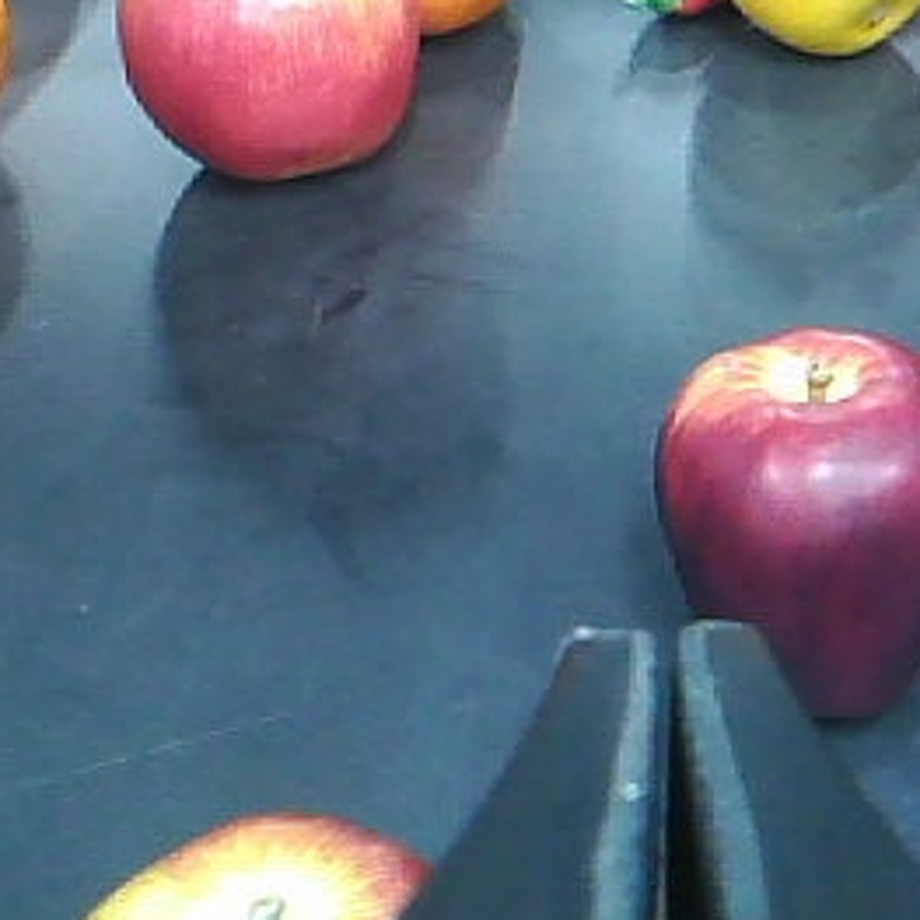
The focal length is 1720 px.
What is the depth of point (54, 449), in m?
0.481
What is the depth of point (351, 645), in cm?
42.6
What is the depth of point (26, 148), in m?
0.607
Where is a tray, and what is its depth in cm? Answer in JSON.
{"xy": [64, 501], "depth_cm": 46.3}
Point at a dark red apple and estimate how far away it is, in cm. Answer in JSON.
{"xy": [264, 15], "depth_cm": 53.6}
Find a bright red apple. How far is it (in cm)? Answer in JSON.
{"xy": [816, 460], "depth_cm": 36.4}
